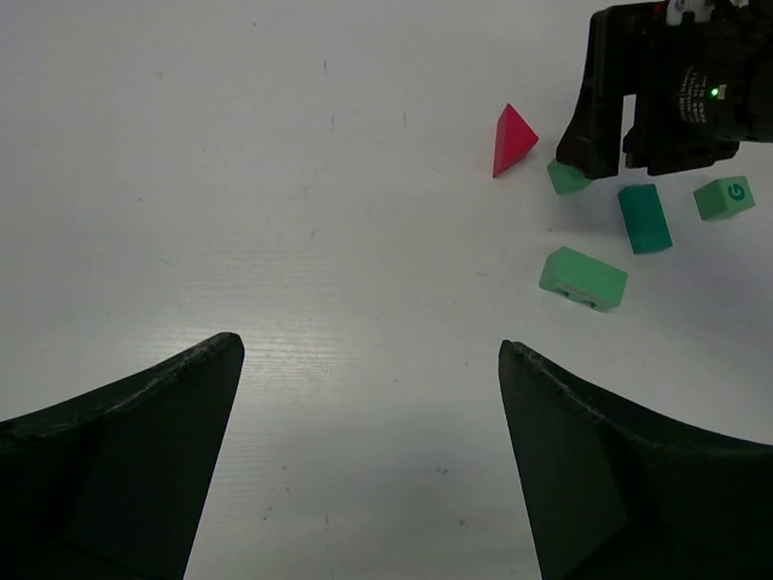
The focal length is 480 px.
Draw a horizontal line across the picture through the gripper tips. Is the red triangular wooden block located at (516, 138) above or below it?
above
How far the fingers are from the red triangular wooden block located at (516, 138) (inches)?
12.2
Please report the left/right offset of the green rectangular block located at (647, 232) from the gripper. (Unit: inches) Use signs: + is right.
9.1
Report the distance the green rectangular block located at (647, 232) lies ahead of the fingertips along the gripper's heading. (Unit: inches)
8.7
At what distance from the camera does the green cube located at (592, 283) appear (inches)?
14.8
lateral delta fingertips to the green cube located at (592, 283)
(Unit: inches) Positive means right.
6.6
